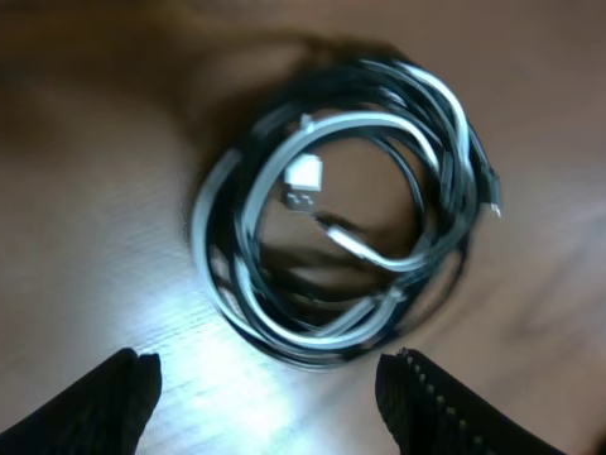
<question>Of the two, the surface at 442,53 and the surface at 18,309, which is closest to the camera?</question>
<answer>the surface at 18,309</answer>
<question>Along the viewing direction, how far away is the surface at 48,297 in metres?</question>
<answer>0.154 m</answer>
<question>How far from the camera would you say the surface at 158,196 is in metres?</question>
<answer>0.165 m</answer>
